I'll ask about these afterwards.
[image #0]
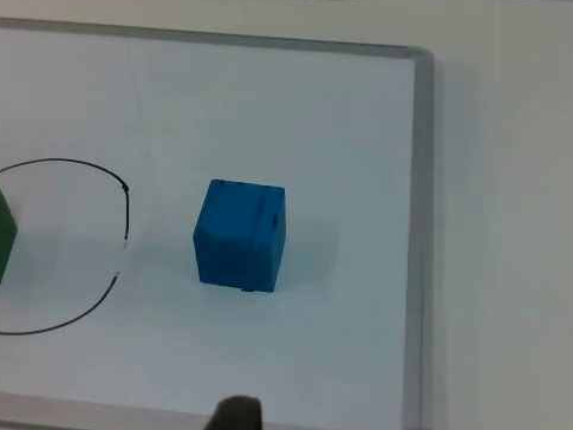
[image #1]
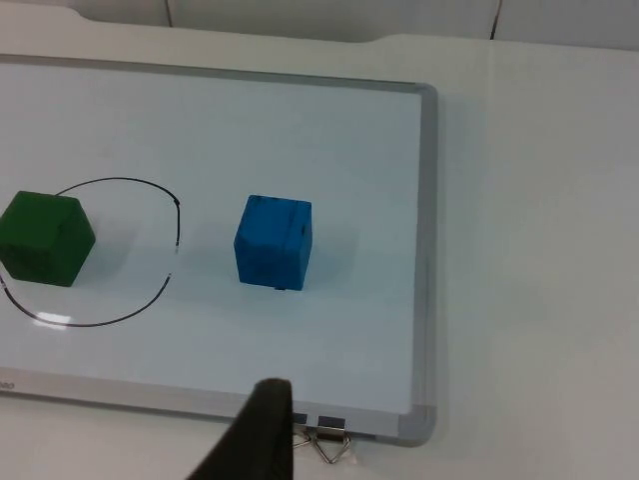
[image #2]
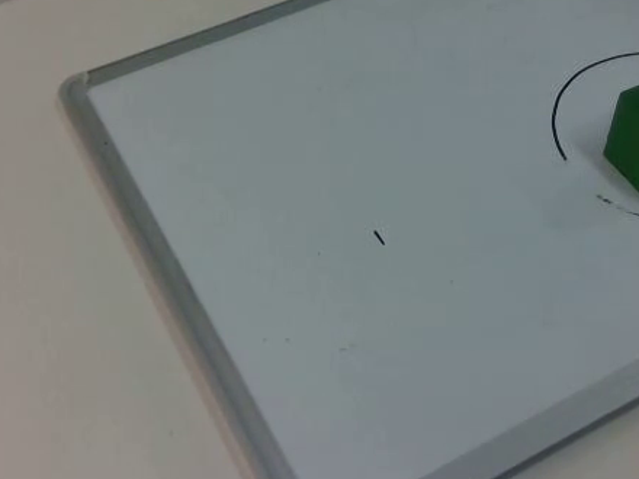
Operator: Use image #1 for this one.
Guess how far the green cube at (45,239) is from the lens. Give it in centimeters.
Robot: 43.5cm.
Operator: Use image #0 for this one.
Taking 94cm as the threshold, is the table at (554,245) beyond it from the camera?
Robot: No.
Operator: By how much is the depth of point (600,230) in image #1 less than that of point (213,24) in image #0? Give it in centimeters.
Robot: 17.4cm.
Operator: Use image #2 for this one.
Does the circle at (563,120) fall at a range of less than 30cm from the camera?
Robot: No.
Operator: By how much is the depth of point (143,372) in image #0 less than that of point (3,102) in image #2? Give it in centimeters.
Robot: 19.4cm.
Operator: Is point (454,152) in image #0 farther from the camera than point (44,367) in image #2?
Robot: Yes.
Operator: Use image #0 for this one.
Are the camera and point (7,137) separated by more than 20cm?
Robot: Yes.
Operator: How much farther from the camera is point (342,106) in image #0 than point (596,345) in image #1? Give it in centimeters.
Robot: 15.2cm.
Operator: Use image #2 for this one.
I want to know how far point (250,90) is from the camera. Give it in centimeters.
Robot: 60.2cm.
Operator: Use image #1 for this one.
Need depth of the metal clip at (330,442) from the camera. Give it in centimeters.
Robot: 39.5cm.
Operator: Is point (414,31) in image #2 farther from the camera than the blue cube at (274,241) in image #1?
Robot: Yes.
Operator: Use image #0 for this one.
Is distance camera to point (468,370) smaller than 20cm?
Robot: No.
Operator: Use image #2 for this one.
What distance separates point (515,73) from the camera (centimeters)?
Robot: 59.2cm.
